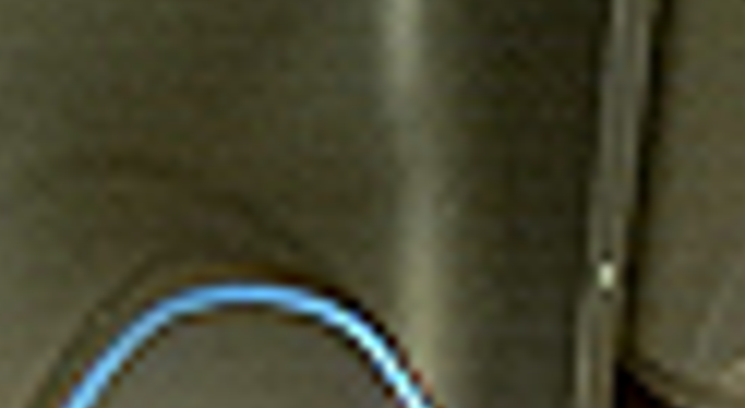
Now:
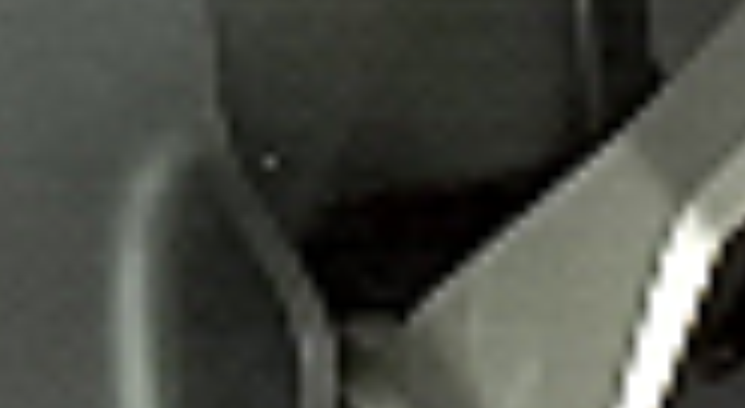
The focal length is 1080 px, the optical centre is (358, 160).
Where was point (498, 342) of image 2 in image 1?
out of view
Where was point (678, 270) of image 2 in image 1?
out of view
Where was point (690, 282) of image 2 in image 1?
out of view
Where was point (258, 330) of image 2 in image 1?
out of view
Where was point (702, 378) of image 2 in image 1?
out of view
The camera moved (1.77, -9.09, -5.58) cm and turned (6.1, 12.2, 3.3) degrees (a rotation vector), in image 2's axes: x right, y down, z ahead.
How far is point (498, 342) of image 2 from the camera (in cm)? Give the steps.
Match in image 1: out of view, so can't triangulate
Depth: about 26.5 cm
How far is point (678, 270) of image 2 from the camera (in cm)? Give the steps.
Match in image 1: out of view, so can't triangulate
Depth: about 23.8 cm
